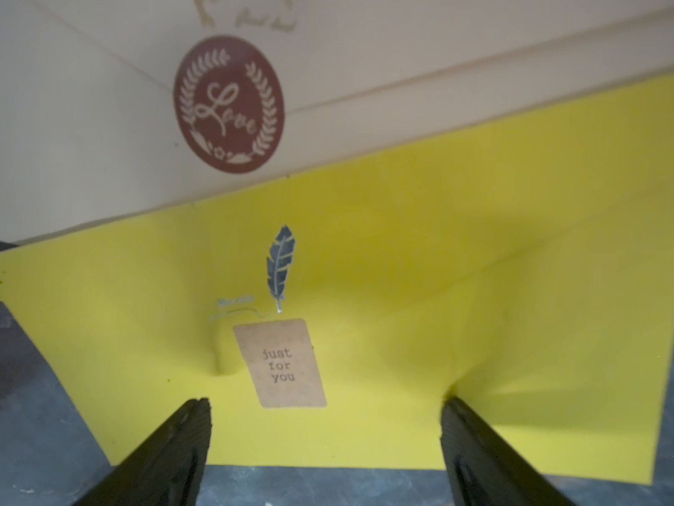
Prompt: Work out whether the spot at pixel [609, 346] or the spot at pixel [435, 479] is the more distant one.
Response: The spot at pixel [435, 479]

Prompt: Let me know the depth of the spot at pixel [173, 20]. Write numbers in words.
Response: Three inches

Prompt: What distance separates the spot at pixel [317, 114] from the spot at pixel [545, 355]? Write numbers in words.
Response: Four inches

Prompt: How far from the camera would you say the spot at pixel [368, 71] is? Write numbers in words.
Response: Three inches

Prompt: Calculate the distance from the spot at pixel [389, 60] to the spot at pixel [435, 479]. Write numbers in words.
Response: Five inches

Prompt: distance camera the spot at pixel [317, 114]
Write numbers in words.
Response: Three inches

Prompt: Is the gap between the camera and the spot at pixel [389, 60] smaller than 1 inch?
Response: No

